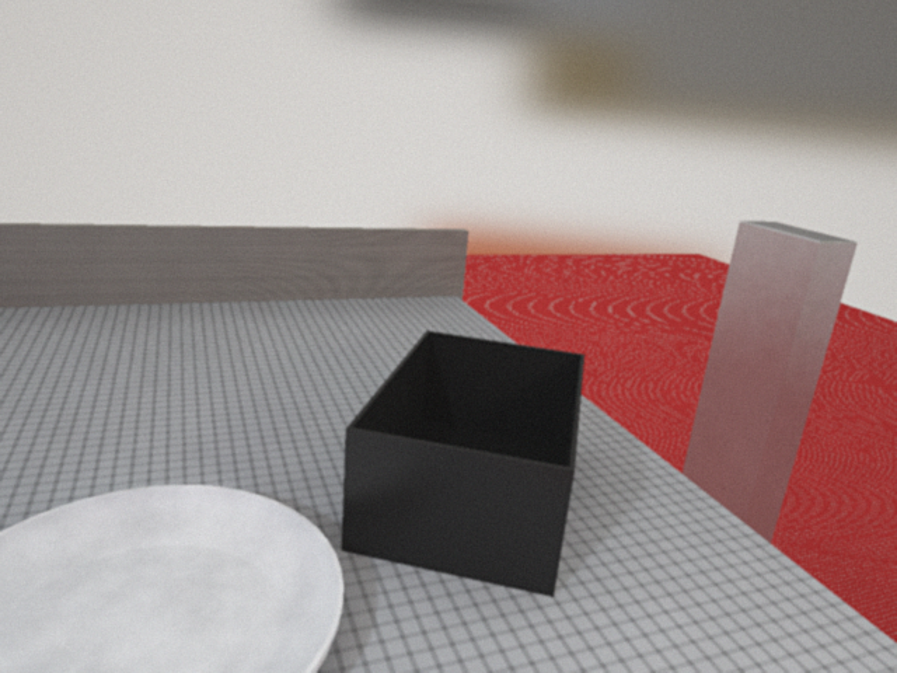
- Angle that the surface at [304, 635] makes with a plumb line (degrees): 66 deg
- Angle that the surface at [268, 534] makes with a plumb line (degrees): 58 deg
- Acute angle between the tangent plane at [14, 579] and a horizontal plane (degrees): 24 deg
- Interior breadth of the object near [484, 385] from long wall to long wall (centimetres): 15.7 cm
